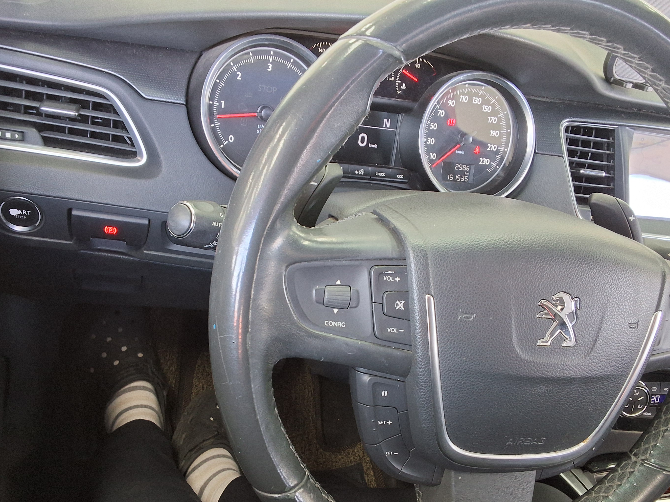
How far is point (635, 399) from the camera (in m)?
0.73
